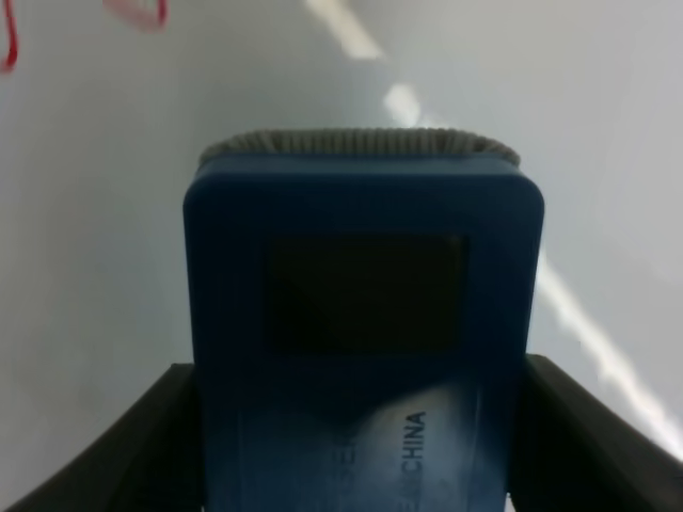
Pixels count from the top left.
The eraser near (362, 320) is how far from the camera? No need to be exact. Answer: 10 cm
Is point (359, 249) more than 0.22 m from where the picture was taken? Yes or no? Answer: no
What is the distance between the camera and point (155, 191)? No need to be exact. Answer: 23 cm
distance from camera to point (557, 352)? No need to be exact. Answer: 24 cm
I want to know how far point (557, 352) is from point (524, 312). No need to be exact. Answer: 16 cm
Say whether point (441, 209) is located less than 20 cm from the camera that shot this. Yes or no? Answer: yes
